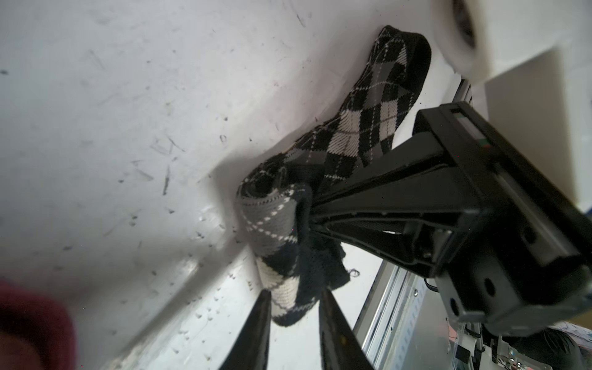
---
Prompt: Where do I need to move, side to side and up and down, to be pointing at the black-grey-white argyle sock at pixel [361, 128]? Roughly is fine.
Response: 2 in right, 2 in up

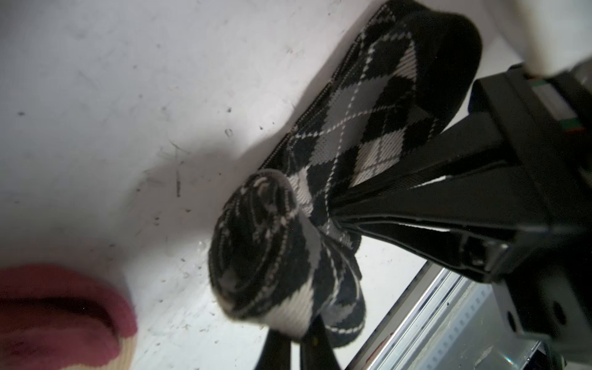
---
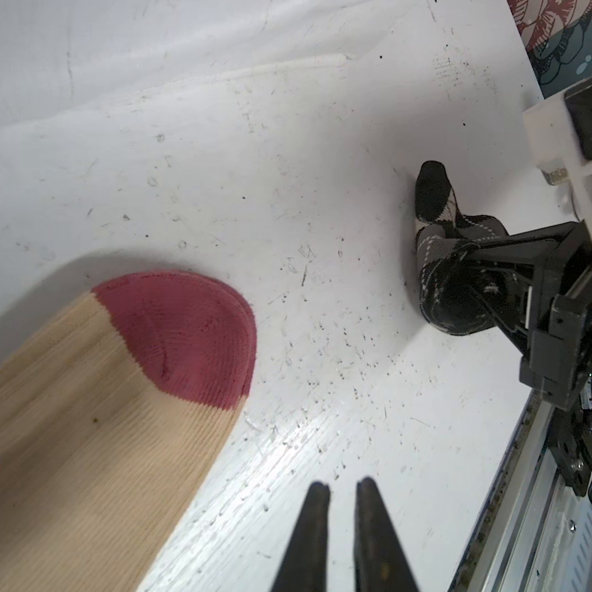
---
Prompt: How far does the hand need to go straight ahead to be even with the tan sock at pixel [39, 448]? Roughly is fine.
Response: 1 in

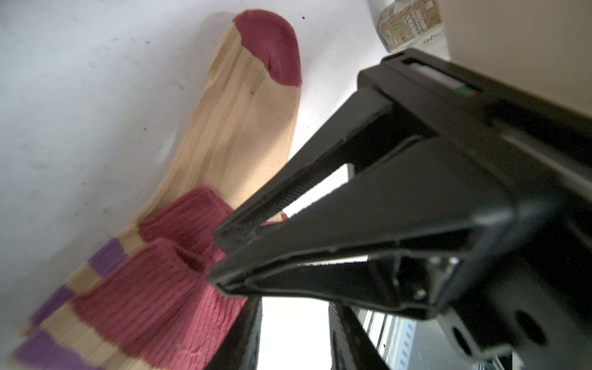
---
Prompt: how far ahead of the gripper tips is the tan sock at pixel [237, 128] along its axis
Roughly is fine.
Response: 4 in

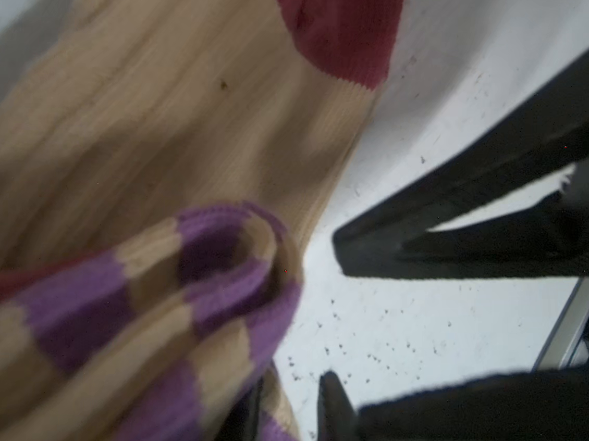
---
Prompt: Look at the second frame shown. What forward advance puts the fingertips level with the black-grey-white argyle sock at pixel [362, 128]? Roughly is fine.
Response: 2 in

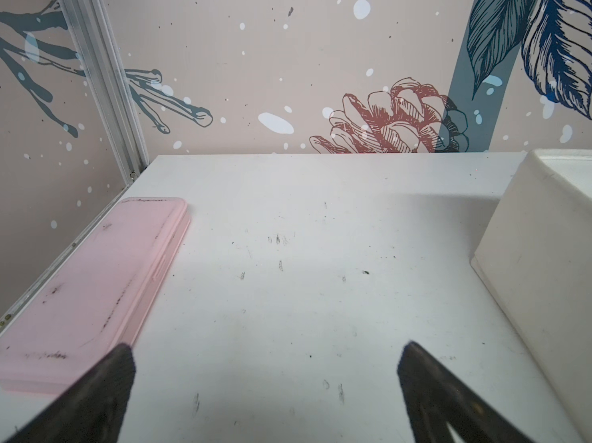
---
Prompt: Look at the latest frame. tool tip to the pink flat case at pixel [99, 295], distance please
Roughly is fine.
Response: 7 in

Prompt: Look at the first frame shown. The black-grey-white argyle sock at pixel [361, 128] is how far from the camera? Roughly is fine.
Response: 7 in

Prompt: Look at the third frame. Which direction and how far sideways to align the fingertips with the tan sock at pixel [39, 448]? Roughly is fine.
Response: 4 in left

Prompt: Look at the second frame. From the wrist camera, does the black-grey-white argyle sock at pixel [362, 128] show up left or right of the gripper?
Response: right

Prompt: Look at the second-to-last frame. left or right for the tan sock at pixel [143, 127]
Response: left

